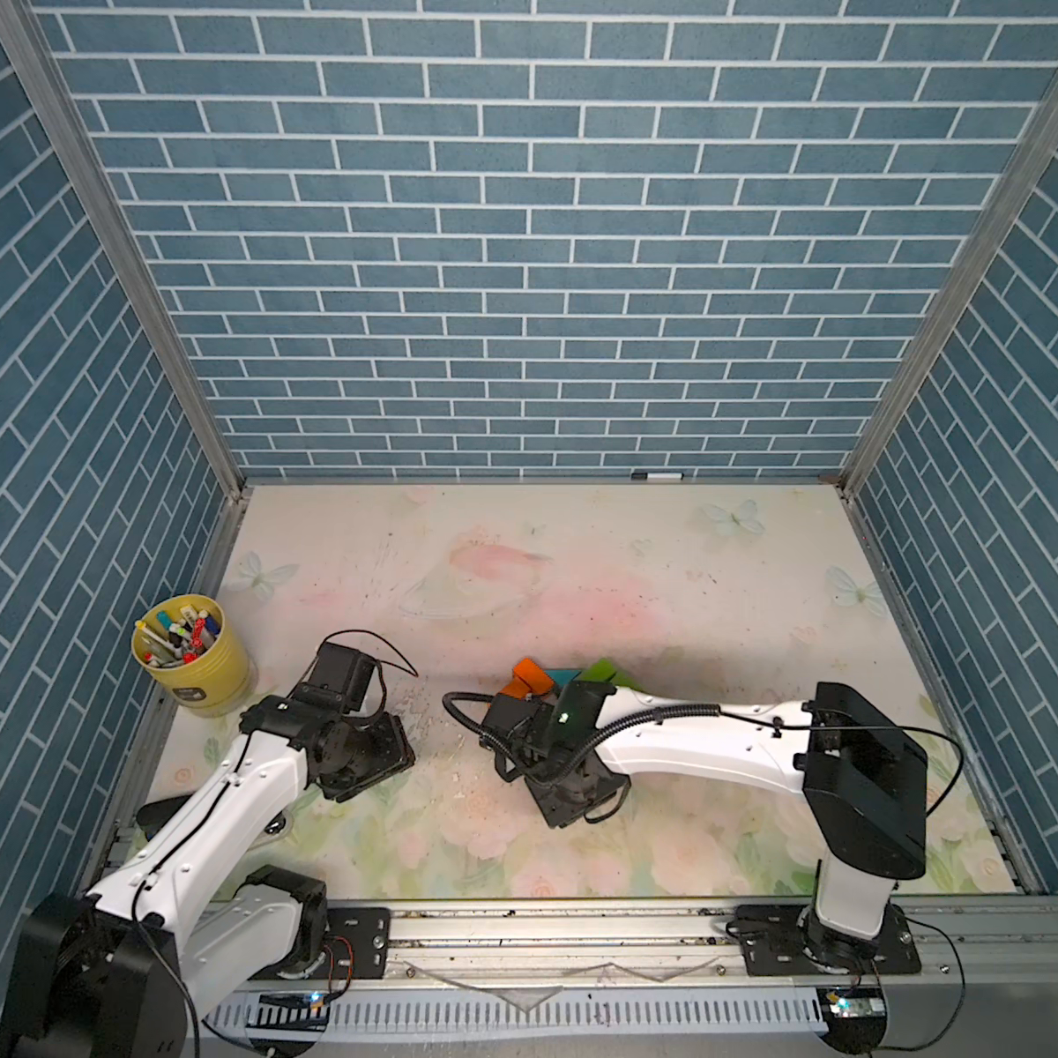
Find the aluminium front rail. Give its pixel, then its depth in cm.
(659, 978), 73.5 cm
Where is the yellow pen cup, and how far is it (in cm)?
(187, 644), 90.0 cm
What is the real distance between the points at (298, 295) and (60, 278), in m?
0.297
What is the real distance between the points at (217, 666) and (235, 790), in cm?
37.5
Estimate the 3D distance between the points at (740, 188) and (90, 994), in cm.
105.1
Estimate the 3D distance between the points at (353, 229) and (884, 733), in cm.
87.4
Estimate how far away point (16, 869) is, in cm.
72.8
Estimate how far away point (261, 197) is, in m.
0.871
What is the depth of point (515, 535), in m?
1.154
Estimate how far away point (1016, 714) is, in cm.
86.7
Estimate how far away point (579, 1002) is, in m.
0.718
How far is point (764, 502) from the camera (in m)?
1.227
